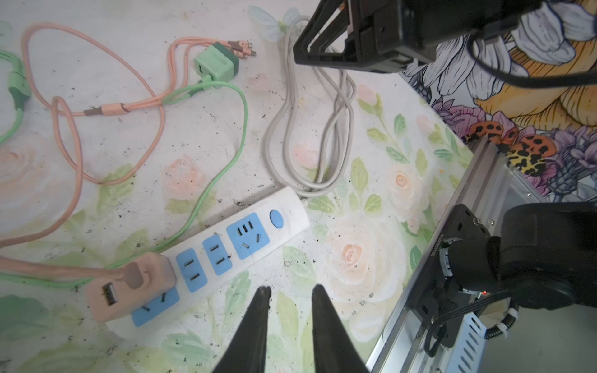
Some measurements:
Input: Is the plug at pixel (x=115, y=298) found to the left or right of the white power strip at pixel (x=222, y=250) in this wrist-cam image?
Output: Left.
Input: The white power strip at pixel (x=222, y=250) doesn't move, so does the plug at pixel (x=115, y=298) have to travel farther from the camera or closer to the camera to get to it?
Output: Farther.
